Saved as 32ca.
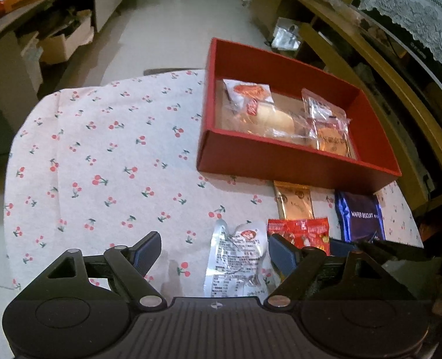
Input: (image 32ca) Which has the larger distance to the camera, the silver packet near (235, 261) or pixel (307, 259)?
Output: the silver packet near (235, 261)
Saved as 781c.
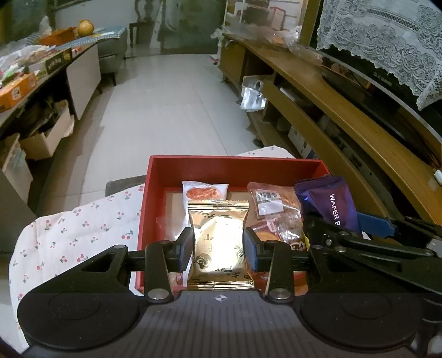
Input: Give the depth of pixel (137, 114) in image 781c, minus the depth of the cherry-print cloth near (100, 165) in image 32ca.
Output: 31.1 inches
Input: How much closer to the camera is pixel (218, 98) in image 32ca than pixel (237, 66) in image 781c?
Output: 30.2 inches
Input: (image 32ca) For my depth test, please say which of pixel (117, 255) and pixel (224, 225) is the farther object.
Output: pixel (224, 225)
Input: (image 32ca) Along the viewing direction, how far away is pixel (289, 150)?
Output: about 7.8 inches
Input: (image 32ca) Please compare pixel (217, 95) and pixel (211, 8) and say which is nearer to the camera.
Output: pixel (217, 95)
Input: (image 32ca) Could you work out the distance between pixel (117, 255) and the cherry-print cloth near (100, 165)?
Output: about 6.3 inches
